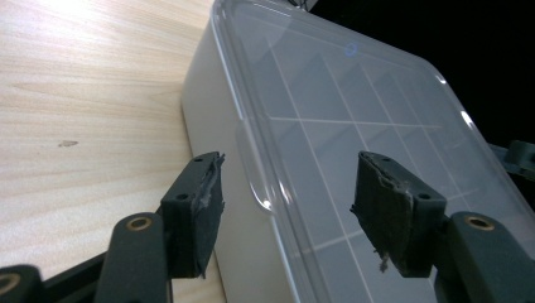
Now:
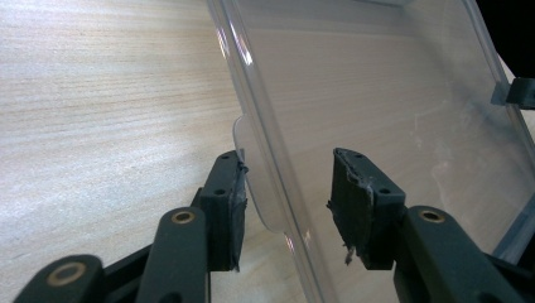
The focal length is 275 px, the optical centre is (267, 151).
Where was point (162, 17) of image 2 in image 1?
out of view
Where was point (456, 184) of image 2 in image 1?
out of view
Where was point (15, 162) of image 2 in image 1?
out of view
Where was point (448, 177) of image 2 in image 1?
out of view
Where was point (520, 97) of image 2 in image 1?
moved
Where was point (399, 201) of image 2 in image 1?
on the gripper
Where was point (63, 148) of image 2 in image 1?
out of view
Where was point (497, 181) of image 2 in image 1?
out of view
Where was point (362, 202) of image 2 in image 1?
on the gripper
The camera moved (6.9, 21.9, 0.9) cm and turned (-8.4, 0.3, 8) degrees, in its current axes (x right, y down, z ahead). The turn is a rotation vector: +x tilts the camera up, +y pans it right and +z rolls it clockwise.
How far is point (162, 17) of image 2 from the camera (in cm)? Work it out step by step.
Match in image 1: out of view, so can't triangulate
Depth ~ 14.0 cm
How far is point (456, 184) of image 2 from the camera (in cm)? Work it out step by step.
Match in image 1: out of view, so can't triangulate
Depth ~ 21.2 cm
